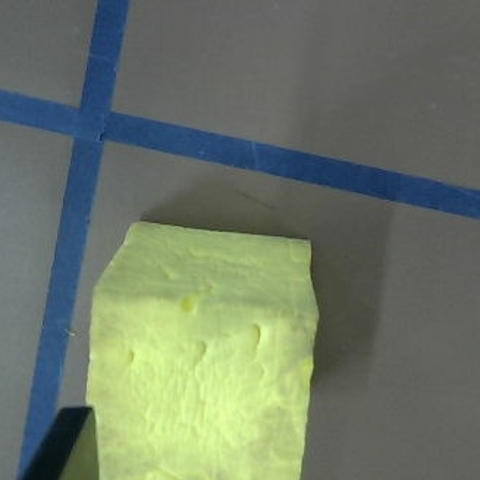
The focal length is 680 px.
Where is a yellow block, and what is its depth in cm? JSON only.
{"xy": [204, 401], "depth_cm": 18.2}
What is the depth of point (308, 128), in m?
0.226
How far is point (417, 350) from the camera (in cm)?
24.0
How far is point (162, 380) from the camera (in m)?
0.181
